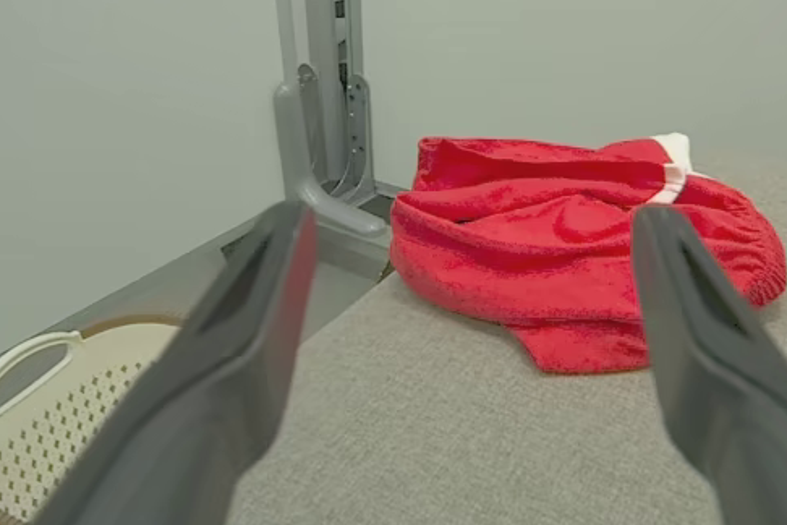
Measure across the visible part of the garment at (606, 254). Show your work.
Real span ~ 19.0 cm
Edge pixels: (389, 258), (784, 251)
Span in pixels = sqrt((784 - 389)**2 + (258 - 251)**2) = 395 px
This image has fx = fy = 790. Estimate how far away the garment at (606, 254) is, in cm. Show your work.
Depth = focal length * real span / span in pixels = 790 * 19.0 / 395 = 38.0 cm
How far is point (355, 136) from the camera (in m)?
1.169
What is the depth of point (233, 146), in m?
1.001
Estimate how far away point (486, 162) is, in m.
0.457
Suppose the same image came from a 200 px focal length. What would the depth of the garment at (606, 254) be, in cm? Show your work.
Depth = focal length * real span / span in pixels = 200 * 19.0 / 395 = 9.6 cm
